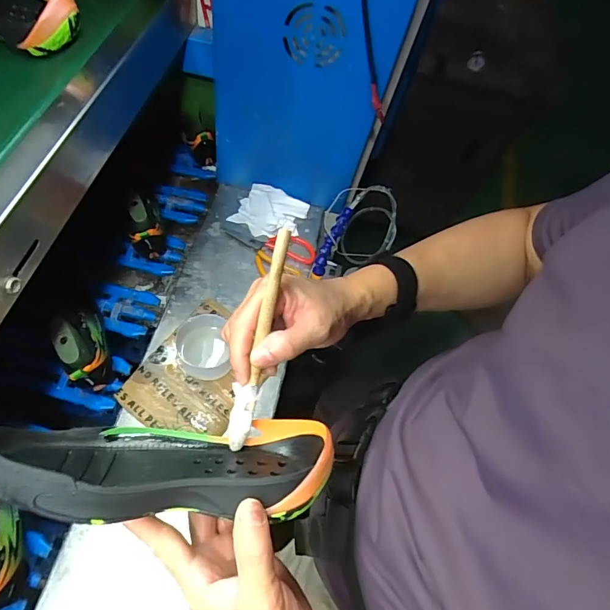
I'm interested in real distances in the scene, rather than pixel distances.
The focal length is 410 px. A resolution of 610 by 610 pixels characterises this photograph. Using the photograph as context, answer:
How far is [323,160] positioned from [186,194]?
1.086ft

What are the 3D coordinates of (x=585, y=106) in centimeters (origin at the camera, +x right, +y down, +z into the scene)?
(95.4, -69.0, 156.0)

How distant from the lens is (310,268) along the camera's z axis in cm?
84.1

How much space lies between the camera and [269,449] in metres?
0.347

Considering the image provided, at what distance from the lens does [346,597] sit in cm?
36.1

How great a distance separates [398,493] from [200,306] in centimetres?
52.7

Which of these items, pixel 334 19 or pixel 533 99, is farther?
pixel 533 99

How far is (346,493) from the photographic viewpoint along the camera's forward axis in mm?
358

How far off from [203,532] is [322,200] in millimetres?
763

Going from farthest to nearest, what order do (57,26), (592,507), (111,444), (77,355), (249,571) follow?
(77,355), (57,26), (111,444), (249,571), (592,507)

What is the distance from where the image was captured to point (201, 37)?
2.231 ft

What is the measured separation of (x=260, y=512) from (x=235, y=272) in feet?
1.908

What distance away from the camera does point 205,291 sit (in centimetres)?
77.5

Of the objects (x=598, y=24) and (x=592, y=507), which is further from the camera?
(x=598, y=24)

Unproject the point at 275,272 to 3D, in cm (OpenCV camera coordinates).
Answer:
(-2.4, -2.5, 31.3)

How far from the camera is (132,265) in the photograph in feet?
2.750

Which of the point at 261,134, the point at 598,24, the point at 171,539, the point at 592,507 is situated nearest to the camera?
the point at 592,507

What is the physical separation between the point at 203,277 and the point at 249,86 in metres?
0.365

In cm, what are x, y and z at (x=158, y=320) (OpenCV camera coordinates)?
(-28.5, 3.0, 76.6)

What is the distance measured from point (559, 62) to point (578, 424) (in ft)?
5.528

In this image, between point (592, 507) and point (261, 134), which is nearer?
point (592, 507)

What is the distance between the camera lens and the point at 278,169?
0.888 metres

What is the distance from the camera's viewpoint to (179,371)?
0.674 metres
